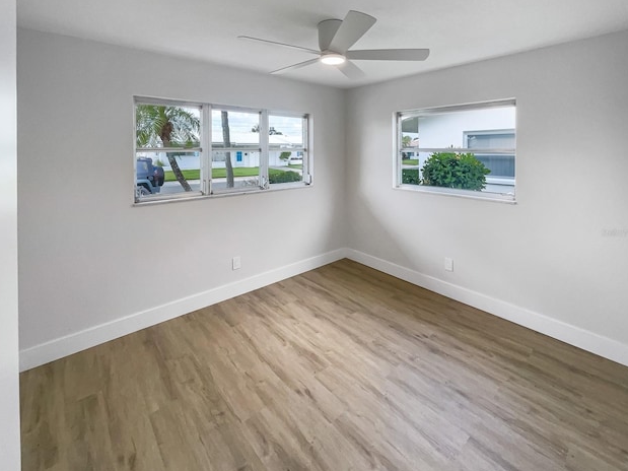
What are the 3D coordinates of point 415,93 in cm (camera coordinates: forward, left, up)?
(384, -114, 159)

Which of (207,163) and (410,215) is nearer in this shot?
(207,163)

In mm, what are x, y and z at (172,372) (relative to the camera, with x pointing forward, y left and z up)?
(2575, 1050, -1016)

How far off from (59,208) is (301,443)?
7.99 feet

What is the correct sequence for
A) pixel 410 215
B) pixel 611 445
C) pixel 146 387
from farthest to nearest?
pixel 410 215, pixel 146 387, pixel 611 445

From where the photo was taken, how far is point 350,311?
11.6 feet

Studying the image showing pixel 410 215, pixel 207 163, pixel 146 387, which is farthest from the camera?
pixel 410 215

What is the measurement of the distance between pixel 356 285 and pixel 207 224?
1.87m

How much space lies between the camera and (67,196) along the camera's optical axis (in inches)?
105

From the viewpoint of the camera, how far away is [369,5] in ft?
6.71

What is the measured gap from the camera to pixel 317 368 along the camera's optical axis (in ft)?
8.56

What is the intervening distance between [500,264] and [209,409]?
2.85 m

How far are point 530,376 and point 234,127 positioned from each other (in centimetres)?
350

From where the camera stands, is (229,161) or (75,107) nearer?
(75,107)

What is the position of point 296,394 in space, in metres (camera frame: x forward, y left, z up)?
(2.34, 0.12, -1.08)

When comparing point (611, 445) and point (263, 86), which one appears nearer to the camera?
point (611, 445)

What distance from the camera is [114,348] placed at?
287 cm

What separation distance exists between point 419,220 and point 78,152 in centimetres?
340

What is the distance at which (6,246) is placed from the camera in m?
0.55

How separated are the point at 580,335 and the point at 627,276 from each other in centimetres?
60

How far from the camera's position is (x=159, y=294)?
3.28 m

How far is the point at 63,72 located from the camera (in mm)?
2551

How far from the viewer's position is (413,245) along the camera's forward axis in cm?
415
